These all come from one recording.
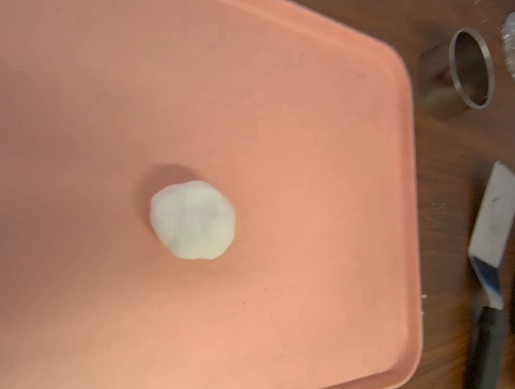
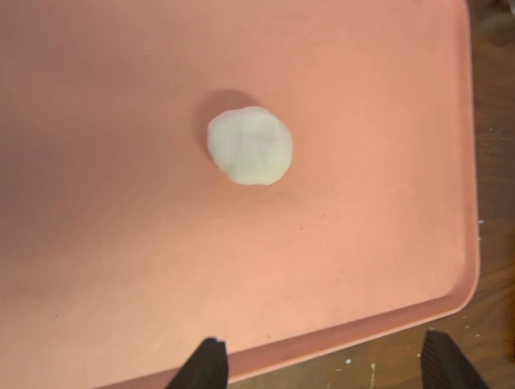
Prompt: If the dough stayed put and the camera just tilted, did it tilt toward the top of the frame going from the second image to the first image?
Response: yes

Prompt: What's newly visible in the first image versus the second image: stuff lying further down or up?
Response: up

